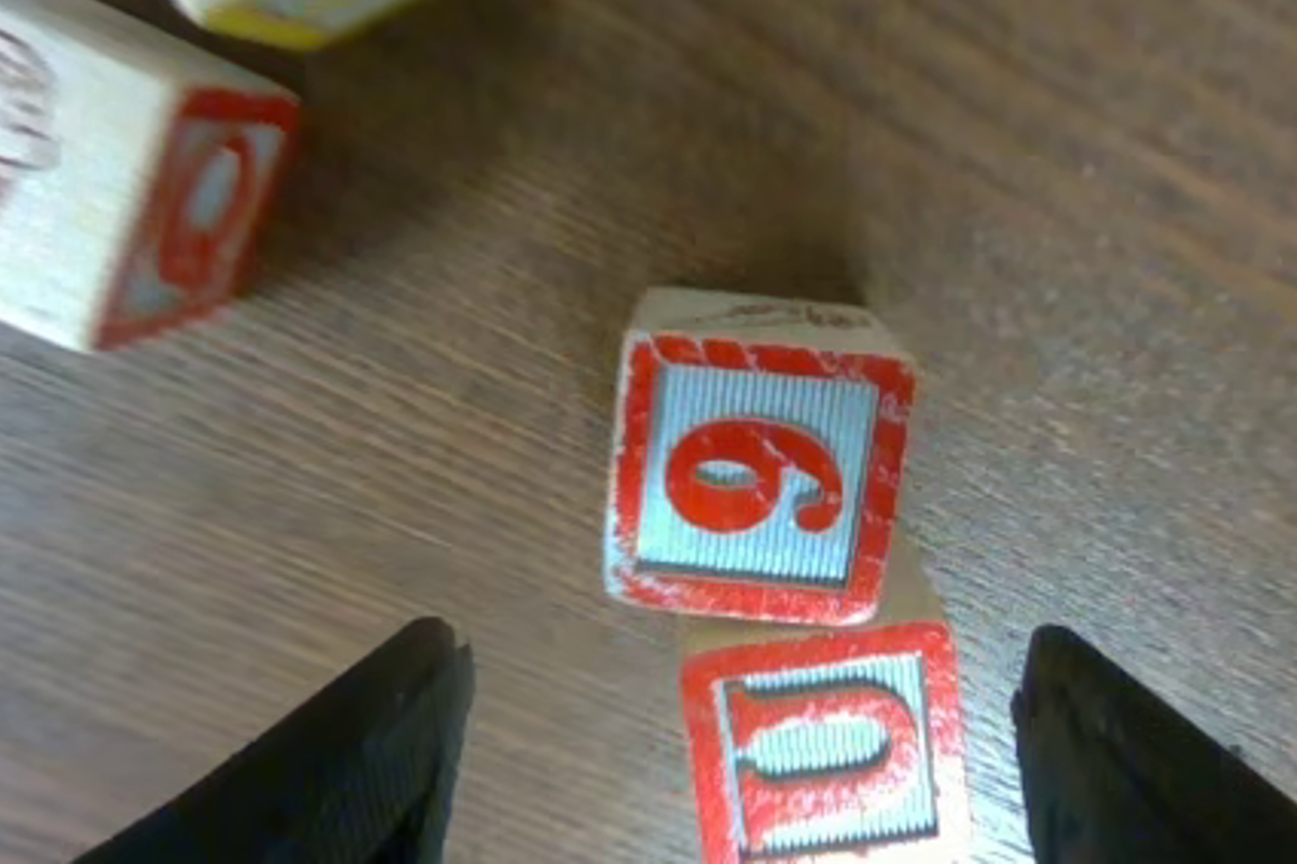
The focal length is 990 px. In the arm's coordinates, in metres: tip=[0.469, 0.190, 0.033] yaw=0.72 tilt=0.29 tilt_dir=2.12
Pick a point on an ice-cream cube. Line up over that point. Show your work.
Ice-cream cube: pixel (32, 151)
Spot straight below the gripper: (730, 631)
Gap right in the image ≈ -0.068 m
Gap up in the image ≈ 0.050 m
Image right, in the arm's axes = (cos(yaw), sin(yaw)) = (cos(0.72), sin(0.72)) = (0.752, 0.659)
Image up, in the arm's axes = (-sin(yaw), cos(yaw)) = (-0.659, 0.752)
Move = gap right × image right + gap up × image up = -0.068 × (0.752, 0.659) + 0.050 × (-0.659, 0.752) = (-0.084, -0.007) m
Goal = tip + move = (0.469, 0.190) + (-0.084, -0.007) = (0.385, 0.183) m
Distance to move = √((-0.084)² + (-0.007)²) = 0.084 m
Already lined up (within 0.02 m)? 0.084 ≥ 0.02, so no
